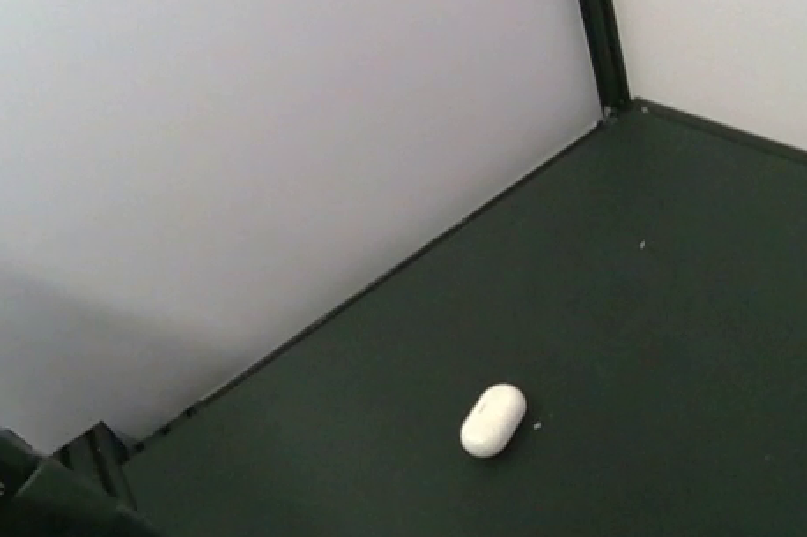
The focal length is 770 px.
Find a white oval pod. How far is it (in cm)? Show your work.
Position in the image: (496, 416)
Edge pixels: (470, 454), (514, 388)
Apparent size = √((514 - 470)² + (454 - 388)²) = 79 px
Real size ≈ 6.4 cm
Depth = focal length × real size / apparent size = 770 × 6.4 / 79 = 62.4 cm
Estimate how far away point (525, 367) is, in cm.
67.1
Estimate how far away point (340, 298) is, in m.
0.88
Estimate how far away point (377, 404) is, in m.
0.69
